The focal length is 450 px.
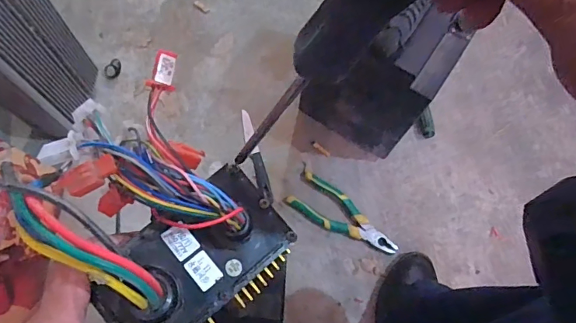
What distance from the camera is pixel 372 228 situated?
75.3cm

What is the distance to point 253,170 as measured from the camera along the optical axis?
2.517 feet

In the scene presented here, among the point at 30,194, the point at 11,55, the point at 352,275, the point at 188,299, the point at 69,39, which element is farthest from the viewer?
the point at 352,275

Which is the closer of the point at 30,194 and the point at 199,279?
the point at 30,194

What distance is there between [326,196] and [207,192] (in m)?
0.554

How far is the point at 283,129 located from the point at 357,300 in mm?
315

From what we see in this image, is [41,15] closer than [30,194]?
No

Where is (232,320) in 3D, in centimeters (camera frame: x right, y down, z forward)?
(-6.0, 16.7, 45.2)

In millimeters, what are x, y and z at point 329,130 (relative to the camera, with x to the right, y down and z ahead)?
(69, -53, 799)

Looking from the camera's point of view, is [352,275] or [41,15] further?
[352,275]

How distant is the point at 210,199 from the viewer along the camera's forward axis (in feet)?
0.734

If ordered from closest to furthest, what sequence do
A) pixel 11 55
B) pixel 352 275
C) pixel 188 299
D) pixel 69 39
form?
pixel 188 299 → pixel 11 55 → pixel 69 39 → pixel 352 275

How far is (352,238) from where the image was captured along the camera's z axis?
75.3 centimetres

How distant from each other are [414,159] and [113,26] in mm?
597

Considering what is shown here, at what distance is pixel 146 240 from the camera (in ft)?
0.846

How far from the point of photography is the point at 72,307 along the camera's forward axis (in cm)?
22.2

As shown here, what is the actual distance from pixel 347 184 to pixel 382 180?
0.200ft

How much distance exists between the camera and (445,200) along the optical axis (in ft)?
2.608

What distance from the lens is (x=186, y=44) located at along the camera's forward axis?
816mm

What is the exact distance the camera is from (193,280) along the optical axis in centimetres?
25.9

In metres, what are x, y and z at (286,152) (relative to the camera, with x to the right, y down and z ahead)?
(-0.006, -0.013, 0.780)

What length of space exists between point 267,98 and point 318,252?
0.952 ft

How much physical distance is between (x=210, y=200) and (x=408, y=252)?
0.608m
